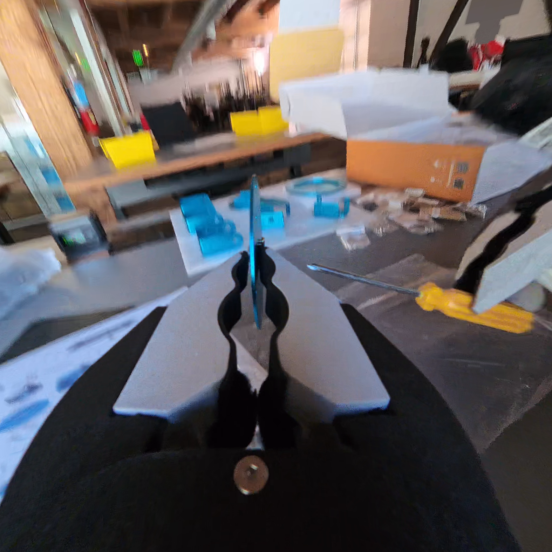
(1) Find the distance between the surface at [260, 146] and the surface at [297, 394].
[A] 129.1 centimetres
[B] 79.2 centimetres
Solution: A
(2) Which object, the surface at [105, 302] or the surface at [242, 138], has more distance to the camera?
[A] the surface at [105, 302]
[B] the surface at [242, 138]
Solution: B
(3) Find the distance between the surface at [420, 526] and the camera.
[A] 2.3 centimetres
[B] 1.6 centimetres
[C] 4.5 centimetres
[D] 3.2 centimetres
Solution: C
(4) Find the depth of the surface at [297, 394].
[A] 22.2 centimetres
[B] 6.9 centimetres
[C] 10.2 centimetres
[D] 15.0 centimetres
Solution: B
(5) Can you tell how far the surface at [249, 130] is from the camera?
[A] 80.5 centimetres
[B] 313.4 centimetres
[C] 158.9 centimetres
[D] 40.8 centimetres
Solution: C
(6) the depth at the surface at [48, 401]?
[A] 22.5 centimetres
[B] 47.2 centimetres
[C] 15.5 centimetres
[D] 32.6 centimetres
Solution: A
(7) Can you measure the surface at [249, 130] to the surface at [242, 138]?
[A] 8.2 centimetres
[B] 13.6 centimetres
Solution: B
